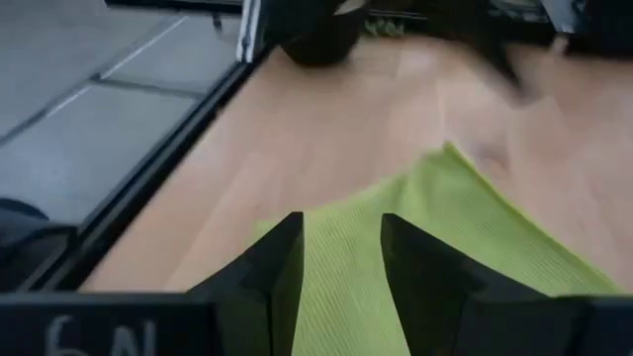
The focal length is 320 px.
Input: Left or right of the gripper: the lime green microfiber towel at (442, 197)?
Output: Right
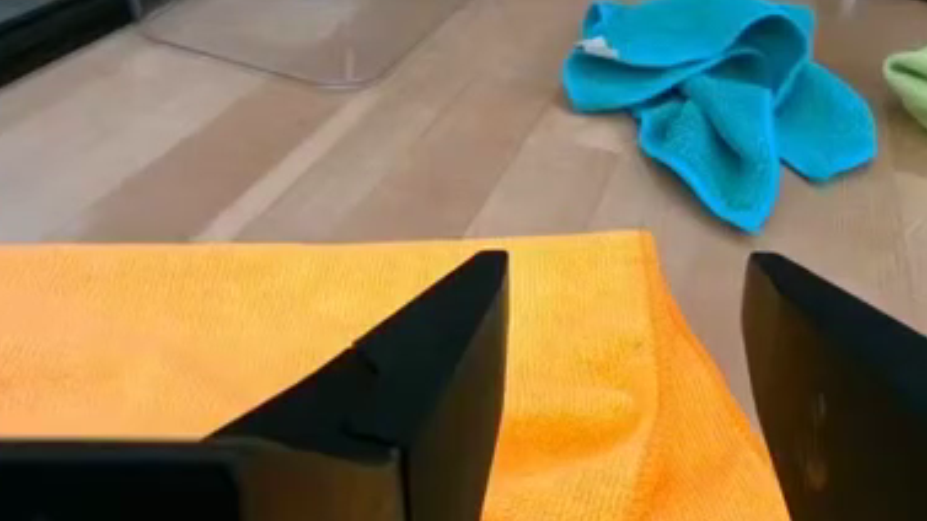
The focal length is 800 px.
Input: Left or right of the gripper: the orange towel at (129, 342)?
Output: Left
